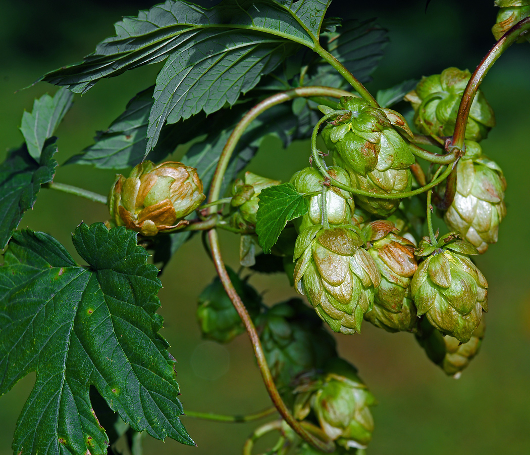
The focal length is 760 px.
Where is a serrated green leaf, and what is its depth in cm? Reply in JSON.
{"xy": [44, 120], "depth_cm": 30.0}
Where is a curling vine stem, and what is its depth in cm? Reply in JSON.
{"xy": [362, 192], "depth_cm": 21.0}
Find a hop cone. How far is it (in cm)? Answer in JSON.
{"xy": [371, 151], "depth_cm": 20.8}
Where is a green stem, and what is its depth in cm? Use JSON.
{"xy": [259, 348], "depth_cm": 24.2}
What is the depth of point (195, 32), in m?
0.228
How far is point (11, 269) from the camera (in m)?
0.248
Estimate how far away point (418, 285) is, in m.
0.212
